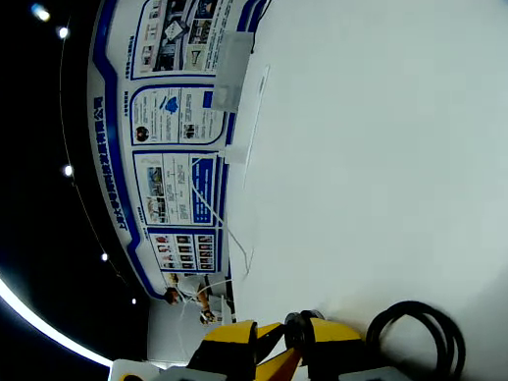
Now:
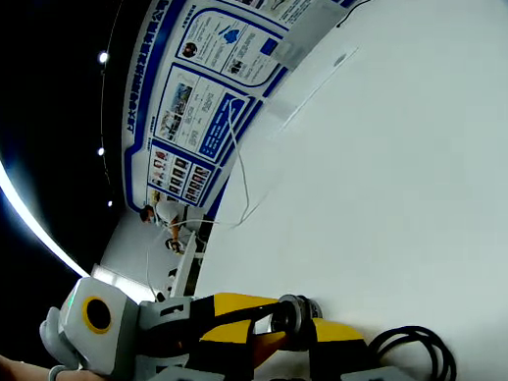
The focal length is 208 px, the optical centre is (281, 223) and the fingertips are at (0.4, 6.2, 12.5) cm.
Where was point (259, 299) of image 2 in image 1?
[270, 326]
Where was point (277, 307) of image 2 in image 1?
[284, 329]
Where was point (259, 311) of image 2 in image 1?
[271, 337]
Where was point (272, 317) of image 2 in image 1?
[284, 339]
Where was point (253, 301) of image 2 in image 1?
[265, 330]
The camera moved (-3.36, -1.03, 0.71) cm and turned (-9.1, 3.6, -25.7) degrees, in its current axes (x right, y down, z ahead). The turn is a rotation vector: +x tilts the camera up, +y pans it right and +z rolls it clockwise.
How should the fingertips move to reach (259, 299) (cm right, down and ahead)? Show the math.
In image 1: (270, 326)
Lens distortion: too large to triangulate
Depth by eye ≈ 14.3 cm
Right of the camera ≈ -1.6 cm
Down from the camera ≈ 5.5 cm
Offset = (right, down, depth) − fingertips = (-1.6, 5.5, 14.3) − (0.4, 6.2, 12.5) = (-2.0, -0.7, 1.8) cm
If I closed now, would that point be between the fingertips? no
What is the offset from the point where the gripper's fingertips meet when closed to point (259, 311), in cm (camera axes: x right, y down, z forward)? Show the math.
In image 1: (271, 337)
Lens distortion: too large to triangulate
Depth by eye ≈ 13.5 cm
Right of the camera ≈ -1.5 cm
Down from the camera ≈ 6.1 cm
Offset = (right, down, depth) − fingertips = (-1.5, 6.1, 13.5) − (0.4, 6.2, 12.5) = (-1.9, -0.1, 1.0) cm
If I closed now, would that point be between the fingertips? maybe
